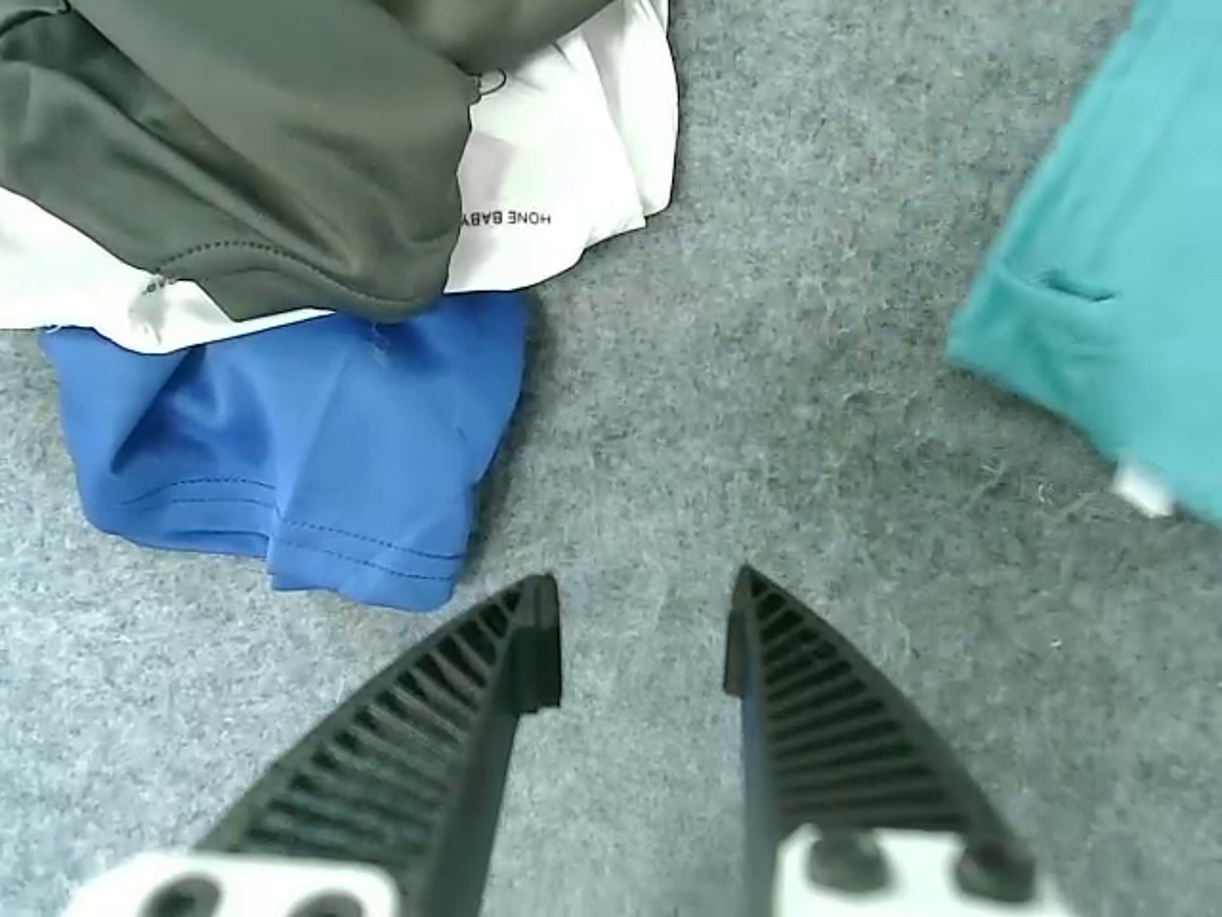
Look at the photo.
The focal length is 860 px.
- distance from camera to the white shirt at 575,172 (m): 0.25
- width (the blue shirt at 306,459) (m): 0.07
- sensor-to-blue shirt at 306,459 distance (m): 0.23
